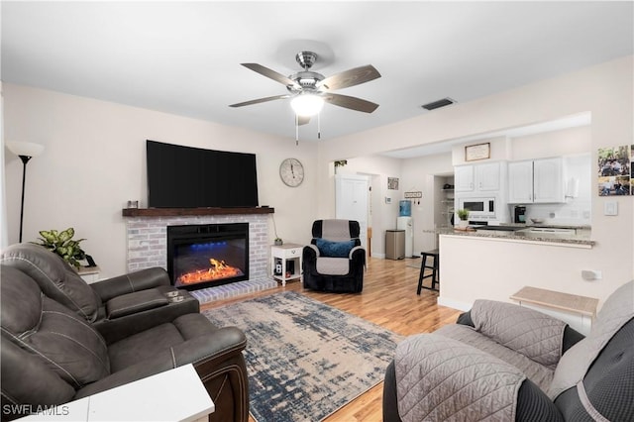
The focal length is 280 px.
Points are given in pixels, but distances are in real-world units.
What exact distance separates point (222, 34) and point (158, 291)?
6.37 ft

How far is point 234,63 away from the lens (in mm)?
2379

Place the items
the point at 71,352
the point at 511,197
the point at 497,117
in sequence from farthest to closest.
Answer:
1. the point at 511,197
2. the point at 497,117
3. the point at 71,352

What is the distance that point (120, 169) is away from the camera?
11.2 ft

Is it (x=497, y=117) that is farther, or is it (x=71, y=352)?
(x=497, y=117)

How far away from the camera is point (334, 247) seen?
4.26 metres

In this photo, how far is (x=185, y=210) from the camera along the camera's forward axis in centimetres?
372

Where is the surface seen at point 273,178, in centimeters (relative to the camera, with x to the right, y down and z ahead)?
(-73, -54, 478)

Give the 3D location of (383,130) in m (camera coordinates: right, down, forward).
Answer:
(0.99, -1.20, 4.20)

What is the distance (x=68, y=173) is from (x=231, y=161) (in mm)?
1852

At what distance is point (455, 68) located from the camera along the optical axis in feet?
8.06

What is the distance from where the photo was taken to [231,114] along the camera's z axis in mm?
3703

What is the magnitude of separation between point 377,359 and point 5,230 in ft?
10.5

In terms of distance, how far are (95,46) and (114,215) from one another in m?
1.95

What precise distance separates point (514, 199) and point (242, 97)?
482cm

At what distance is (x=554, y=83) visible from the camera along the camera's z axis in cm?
263

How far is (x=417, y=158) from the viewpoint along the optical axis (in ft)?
23.1

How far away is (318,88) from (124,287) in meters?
2.21

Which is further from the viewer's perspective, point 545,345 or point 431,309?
point 431,309

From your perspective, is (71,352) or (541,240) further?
(541,240)

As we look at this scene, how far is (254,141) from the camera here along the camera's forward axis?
4523mm

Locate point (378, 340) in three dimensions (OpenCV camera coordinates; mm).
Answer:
(571, 1192, 2611)

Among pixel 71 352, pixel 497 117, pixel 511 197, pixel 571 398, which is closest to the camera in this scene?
pixel 571 398
